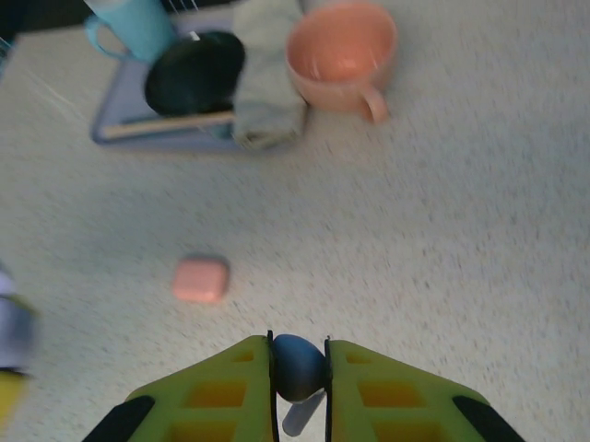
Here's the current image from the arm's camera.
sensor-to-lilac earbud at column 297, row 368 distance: 8.3 cm
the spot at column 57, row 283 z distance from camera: 43.6 cm
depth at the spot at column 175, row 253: 41.2 cm
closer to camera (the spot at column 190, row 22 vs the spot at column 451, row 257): The spot at column 451, row 257
